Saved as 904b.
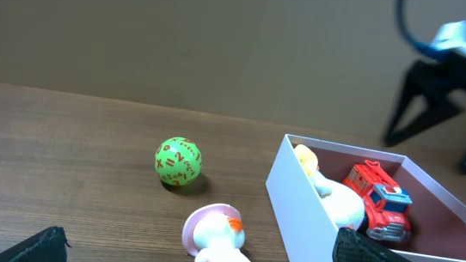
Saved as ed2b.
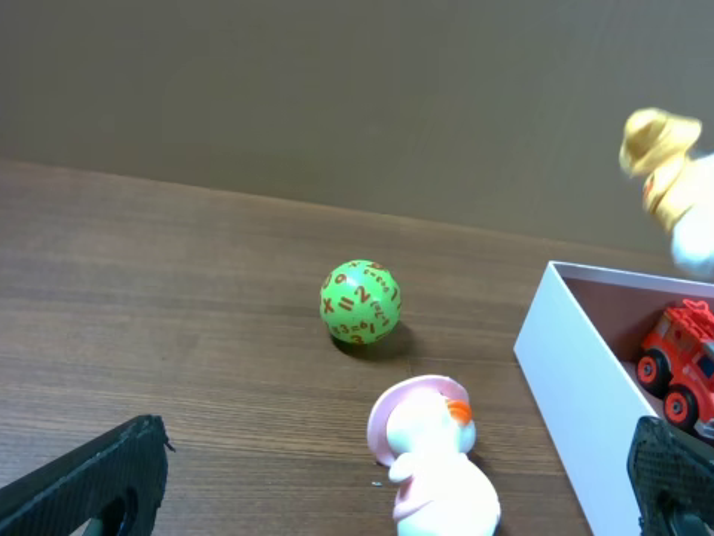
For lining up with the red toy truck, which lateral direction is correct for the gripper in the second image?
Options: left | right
right
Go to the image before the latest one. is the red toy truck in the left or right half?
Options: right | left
right
